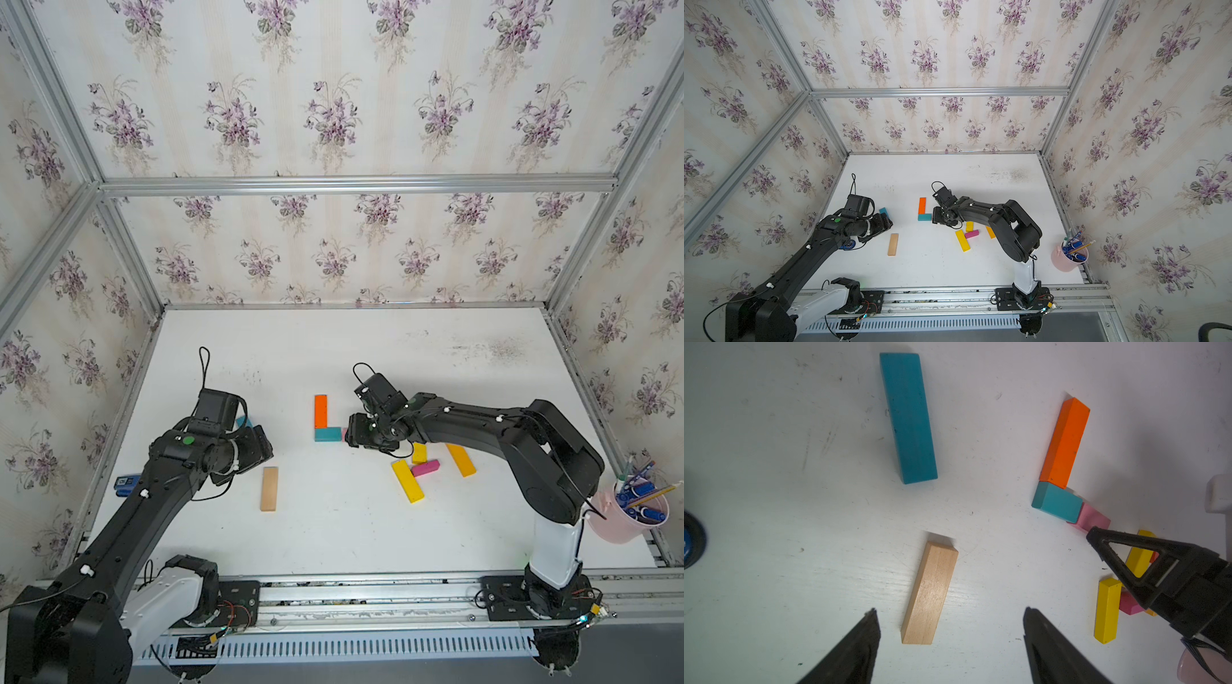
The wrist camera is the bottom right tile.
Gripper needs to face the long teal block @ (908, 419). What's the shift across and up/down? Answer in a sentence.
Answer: Centering the claw on the long teal block @ (908, 419) means moving it 36 mm left and 80 mm up.
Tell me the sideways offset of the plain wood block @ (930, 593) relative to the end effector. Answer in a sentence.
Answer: Measured sideways from the fingers, the position of the plain wood block @ (930, 593) is 23 mm left.
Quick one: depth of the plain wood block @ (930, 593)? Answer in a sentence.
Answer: In this image, the depth of the plain wood block @ (930, 593) is roughly 175 mm.
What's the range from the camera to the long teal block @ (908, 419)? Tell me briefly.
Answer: The long teal block @ (908, 419) sits 148 mm from the camera.
